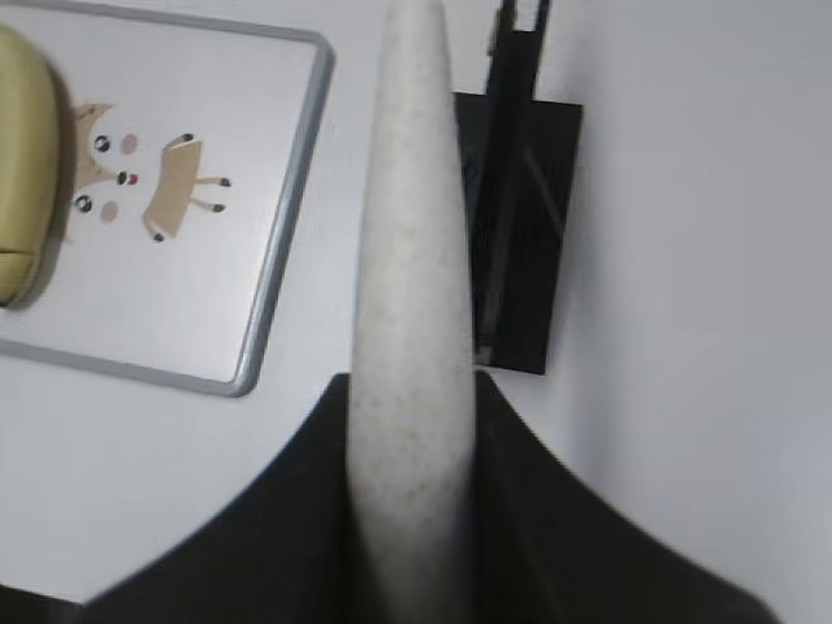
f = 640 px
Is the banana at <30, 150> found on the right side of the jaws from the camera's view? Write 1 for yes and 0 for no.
0
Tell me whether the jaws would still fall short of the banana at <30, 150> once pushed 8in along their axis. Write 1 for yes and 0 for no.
1
